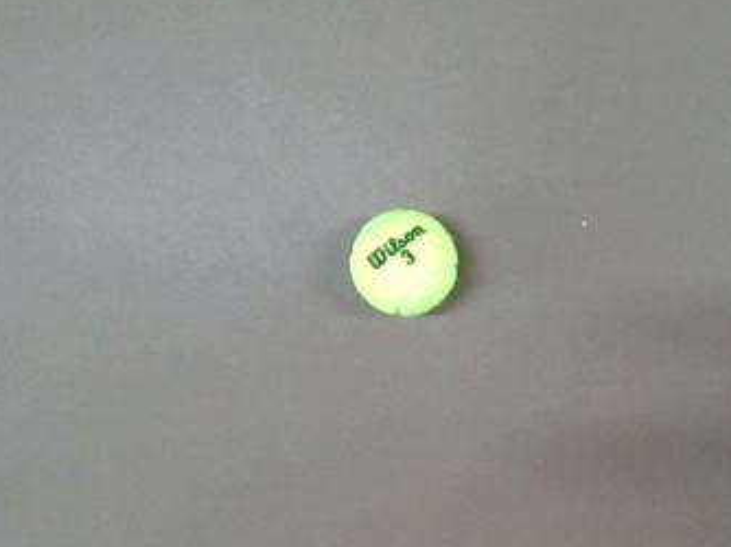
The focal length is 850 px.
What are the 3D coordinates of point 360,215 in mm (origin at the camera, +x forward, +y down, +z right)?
(596, -39, -2)

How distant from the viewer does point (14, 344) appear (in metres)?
0.637

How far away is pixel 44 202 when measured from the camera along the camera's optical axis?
0.630m

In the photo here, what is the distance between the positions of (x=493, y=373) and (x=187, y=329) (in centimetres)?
21.7

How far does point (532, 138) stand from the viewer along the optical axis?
0.576 meters

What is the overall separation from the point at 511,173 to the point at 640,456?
0.217 meters

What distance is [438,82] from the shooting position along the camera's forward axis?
1.918ft

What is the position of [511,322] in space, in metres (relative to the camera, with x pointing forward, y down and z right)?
(0.582, 0.034, 0.102)

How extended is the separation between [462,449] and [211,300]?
0.205 m

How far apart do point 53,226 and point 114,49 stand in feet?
0.421

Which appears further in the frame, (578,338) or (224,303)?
(224,303)

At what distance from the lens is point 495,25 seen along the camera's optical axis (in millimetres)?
578

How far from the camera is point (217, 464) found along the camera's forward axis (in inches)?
24.33

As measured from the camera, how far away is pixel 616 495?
0.574 m

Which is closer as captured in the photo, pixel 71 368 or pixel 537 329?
pixel 537 329

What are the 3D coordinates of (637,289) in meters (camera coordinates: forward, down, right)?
(0.568, 0.011, 0.188)

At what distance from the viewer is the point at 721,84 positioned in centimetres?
55.5

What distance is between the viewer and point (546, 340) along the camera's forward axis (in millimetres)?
579

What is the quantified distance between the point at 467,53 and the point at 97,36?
250 mm

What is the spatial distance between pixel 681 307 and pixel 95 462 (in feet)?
1.419
